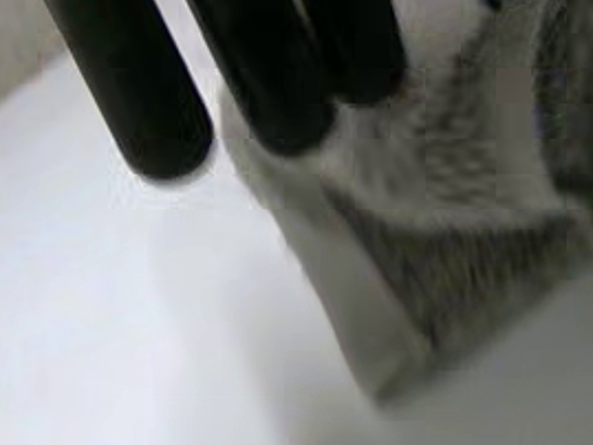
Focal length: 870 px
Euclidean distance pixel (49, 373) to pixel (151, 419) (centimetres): 7.2
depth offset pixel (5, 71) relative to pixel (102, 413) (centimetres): 42.8
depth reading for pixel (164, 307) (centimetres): 29.4
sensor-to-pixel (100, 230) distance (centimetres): 37.4
